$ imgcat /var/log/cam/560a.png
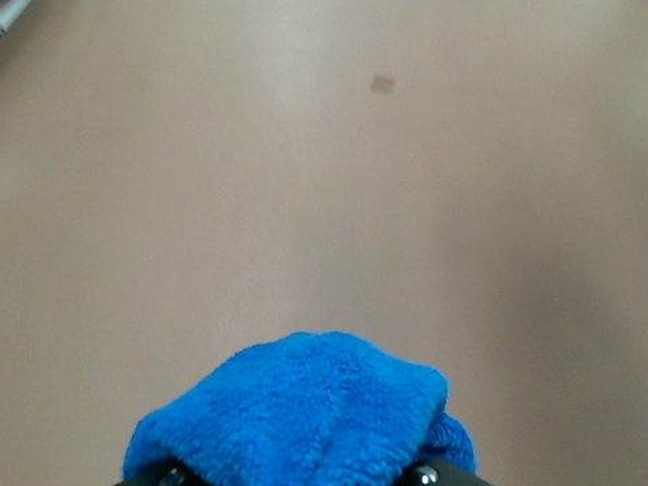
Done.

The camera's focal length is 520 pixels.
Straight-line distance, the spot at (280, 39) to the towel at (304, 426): 60.2 cm.
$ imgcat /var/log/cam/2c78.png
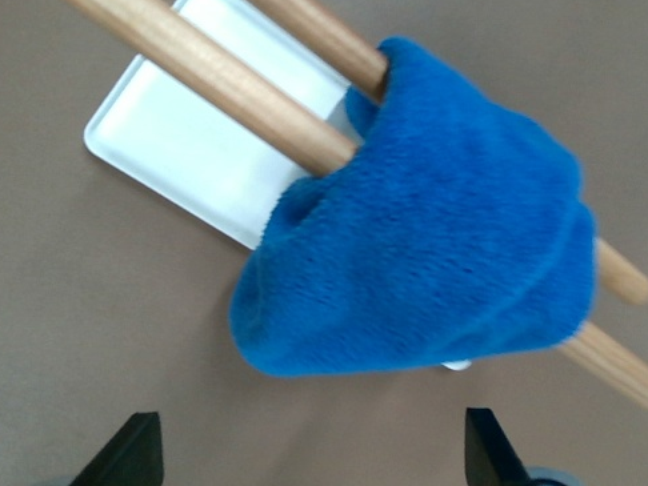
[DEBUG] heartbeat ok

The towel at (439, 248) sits 13.8 cm from the camera.
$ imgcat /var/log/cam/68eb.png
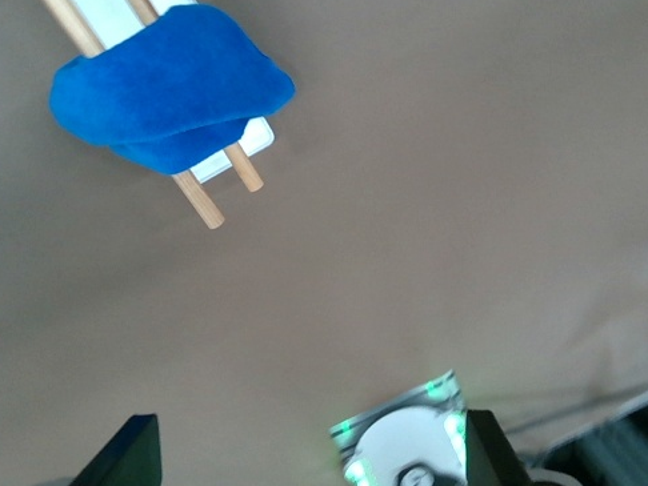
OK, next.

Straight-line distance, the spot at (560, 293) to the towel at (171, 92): 58.0 cm.
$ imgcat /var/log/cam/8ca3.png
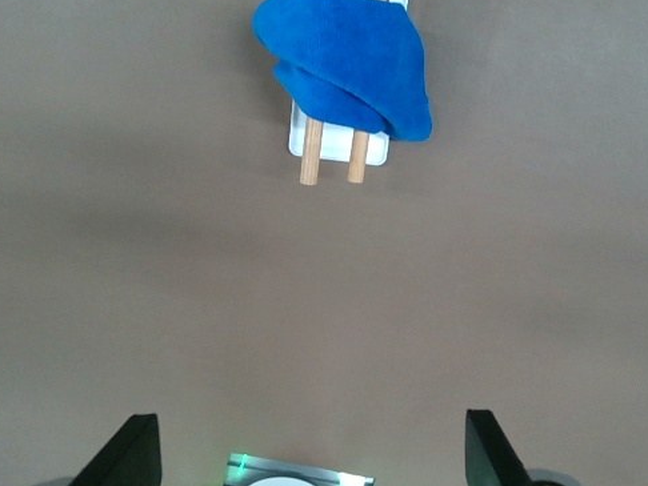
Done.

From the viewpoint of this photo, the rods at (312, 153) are 42.9 cm away.
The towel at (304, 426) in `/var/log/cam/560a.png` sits 10.5 cm from the camera.
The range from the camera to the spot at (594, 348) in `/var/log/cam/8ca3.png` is 61.3 cm.
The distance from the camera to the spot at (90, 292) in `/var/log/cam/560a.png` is 40.8 cm.
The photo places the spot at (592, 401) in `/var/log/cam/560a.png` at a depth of 35.2 cm.
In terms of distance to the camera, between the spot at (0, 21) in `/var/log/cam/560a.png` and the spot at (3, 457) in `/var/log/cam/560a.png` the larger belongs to the spot at (0, 21) in `/var/log/cam/560a.png`.
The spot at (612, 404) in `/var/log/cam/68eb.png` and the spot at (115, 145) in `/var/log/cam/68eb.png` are 84.6 cm apart.
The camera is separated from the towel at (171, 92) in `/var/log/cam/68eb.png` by 36.9 cm.
